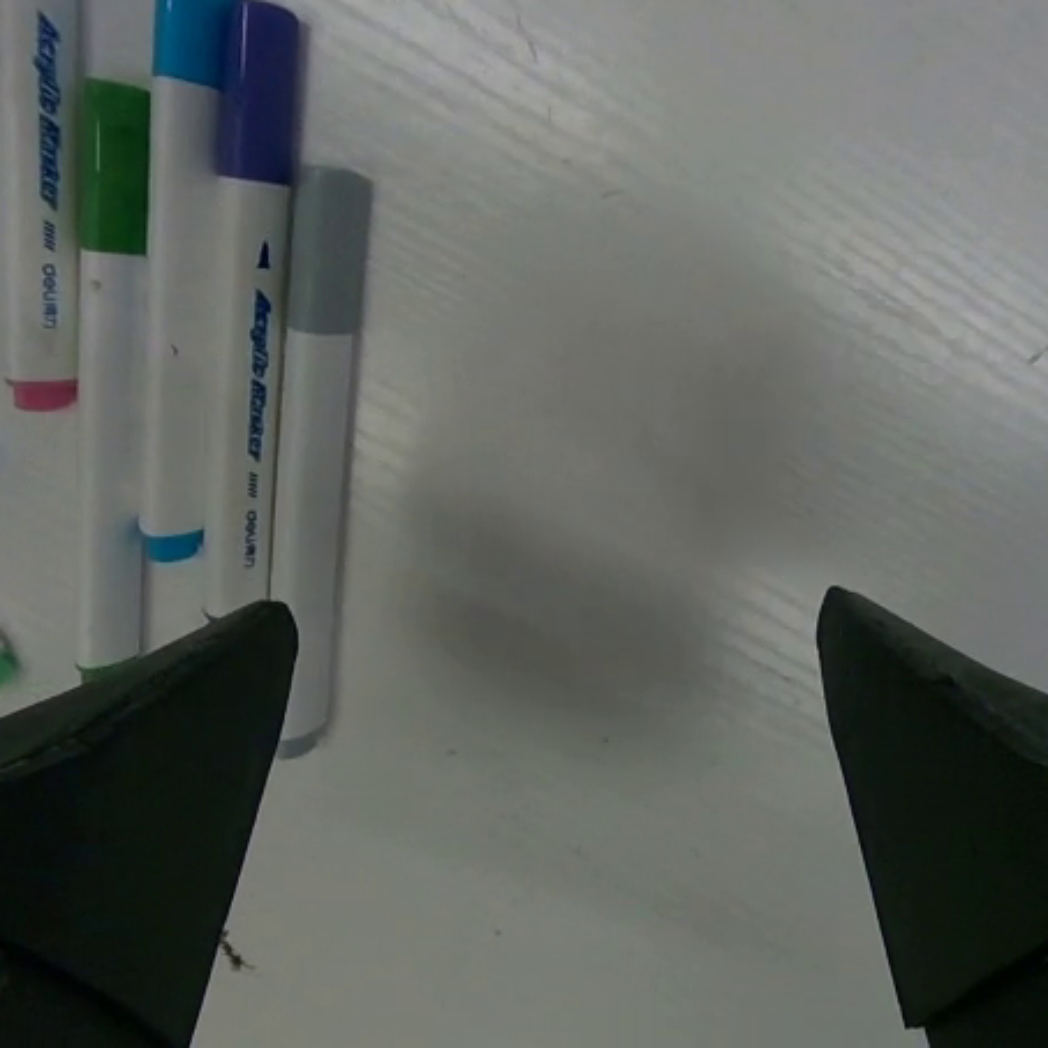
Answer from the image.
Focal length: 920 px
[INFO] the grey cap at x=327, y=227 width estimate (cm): 1.4
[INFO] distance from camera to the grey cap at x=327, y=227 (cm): 17.6
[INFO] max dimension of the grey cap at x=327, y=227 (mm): 31
